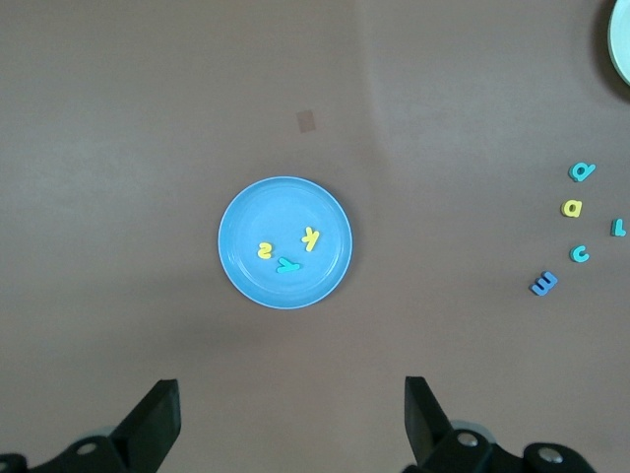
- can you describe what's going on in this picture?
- a blue plate with a few small colorful letters on it sits on a plain brownish-grey surface, and more letters are scattered off to the right. part of a pale aqua round object shows in the top right corner, and two black gripper fingers reach in from the bottom.
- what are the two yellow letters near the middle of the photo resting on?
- the blue plate
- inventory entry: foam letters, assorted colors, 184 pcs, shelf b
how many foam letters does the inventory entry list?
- 184 pcs
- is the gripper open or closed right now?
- it's open, with its two black fingers spread well apart.
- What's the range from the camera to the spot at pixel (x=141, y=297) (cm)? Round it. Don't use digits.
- sixty centimetres
